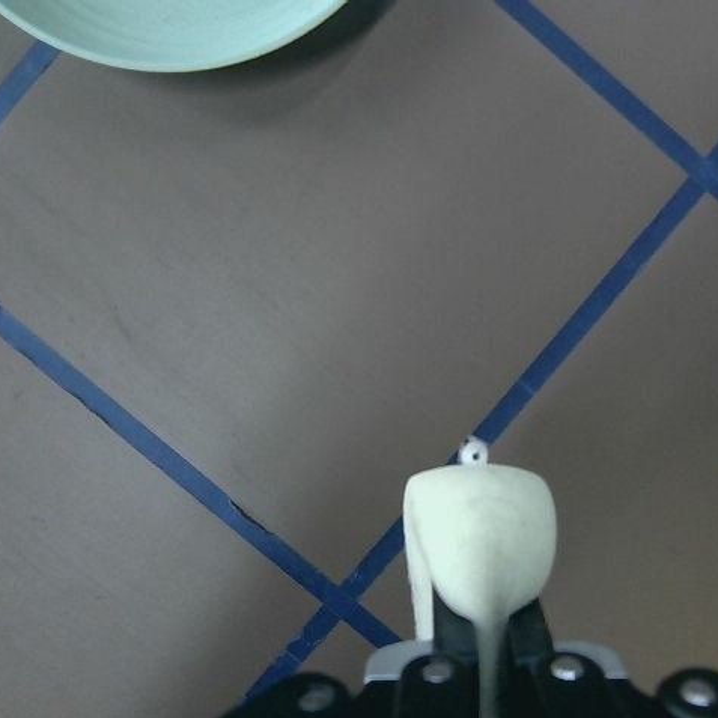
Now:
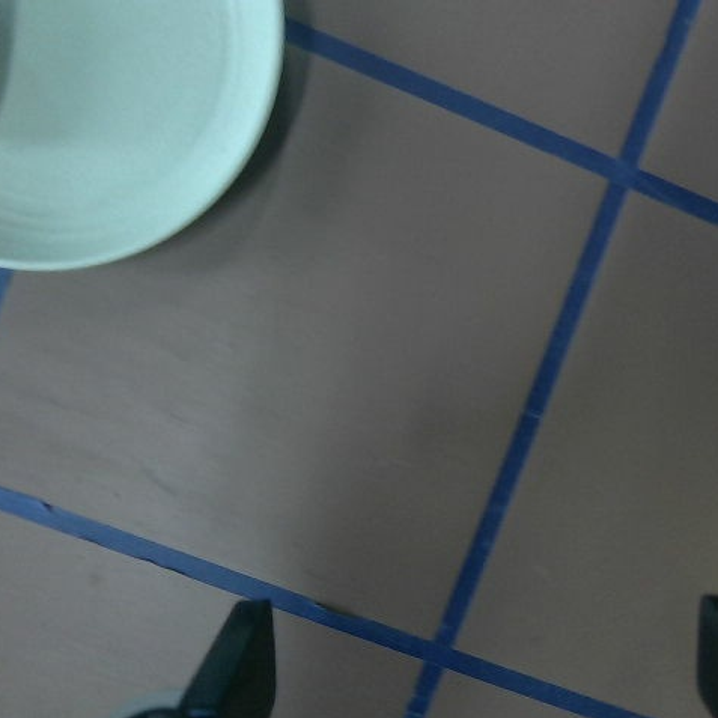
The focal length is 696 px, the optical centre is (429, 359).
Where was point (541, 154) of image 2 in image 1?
[626, 125]
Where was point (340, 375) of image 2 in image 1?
[343, 278]
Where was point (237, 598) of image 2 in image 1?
[152, 467]
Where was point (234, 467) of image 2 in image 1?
[200, 333]
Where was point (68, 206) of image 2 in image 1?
[131, 9]
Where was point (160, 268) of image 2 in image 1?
[200, 105]
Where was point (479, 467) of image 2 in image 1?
[451, 424]
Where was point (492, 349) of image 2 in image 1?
[508, 307]
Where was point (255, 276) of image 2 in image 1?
[292, 146]
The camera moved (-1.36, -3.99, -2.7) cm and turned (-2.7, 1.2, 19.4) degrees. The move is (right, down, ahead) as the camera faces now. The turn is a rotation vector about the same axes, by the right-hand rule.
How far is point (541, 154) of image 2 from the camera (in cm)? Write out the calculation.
Match in image 1: (626, 125)
Lens distortion: small
With the camera's turn undone = (626, 125) rotated by (2.7, -1.2, -19.4) degrees = (519, 39)
Parallax in y = 39 − 154 = -115 px
Pixels from centre = 39 − 359 = -320 px
Depth = (focal length × move down − pixels from centre × move ahead) / parallax = (696 × (-3.99) − (-320) × (-2.7)) / (-115) = (-2777.04 − 864) / (-115) = -3641.04 / (-115) = 31.7 cm
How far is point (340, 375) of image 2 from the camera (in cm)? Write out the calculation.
Match in image 1: (343, 278)
Lens distortion: small
With the camera's turn undone = (343, 278) rotated by (2.7, -1.2, -19.4) degrees = (300, 281)
Parallax in y = 281 − 375 = -94 px
Pixels from centre = 281 − 359 = -78 px
Depth = (focal length × move down − pixels from centre × move ahead) / parallax = (696 × (-3.99) − (-78) × (-2.7)) / (-94) = (-2777.04 − 210.6) / (-94) = -2987.64 / (-94) = 31.8 cm
